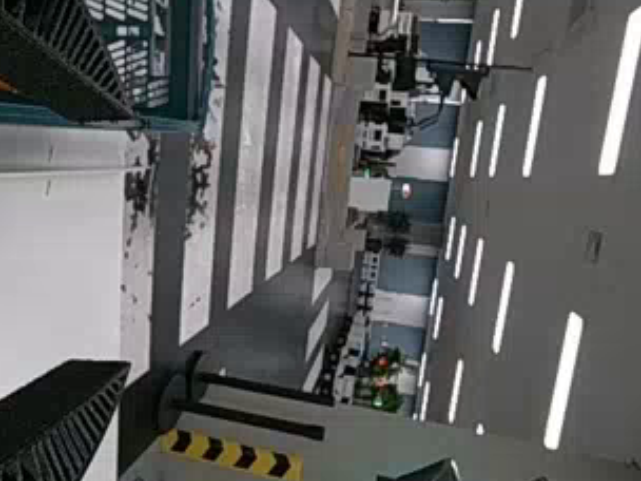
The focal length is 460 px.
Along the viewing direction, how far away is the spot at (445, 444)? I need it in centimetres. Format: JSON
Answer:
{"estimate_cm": 282.2}
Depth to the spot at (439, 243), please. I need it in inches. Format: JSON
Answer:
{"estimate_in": 561.4}
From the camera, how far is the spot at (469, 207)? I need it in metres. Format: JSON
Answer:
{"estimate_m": 10.322}
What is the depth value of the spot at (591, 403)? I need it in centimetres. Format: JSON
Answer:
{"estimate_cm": 343.8}
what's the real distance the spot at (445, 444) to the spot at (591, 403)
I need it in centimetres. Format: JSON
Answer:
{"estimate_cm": 136.6}
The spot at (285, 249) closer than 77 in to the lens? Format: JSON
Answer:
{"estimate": false}
